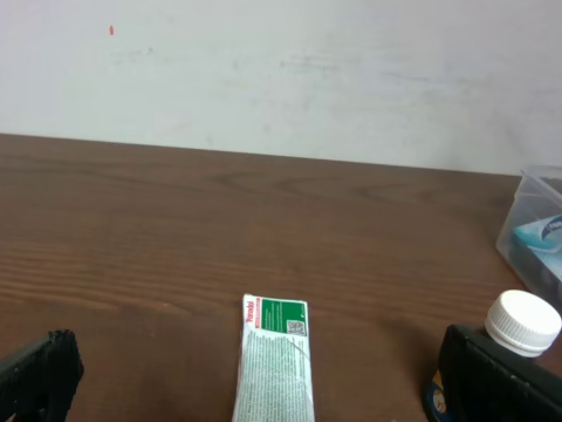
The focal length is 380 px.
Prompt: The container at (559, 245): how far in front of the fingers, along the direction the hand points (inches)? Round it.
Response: Approx. 9 inches.

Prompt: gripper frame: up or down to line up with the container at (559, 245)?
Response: It's down in the gripper's frame.

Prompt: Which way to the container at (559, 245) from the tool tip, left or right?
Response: The container at (559, 245)? right.

